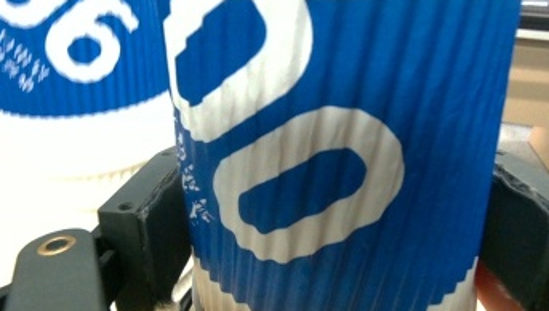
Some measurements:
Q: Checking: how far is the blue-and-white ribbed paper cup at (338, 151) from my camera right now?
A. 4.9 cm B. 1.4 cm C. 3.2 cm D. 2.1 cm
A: A
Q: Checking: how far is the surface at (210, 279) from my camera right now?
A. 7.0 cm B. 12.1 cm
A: A
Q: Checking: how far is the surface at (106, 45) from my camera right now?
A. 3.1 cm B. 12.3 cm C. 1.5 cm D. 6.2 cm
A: B
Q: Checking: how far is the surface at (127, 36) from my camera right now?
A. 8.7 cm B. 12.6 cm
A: B
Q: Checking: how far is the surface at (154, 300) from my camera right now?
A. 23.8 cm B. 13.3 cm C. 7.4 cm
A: C
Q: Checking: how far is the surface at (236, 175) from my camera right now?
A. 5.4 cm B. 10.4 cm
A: A
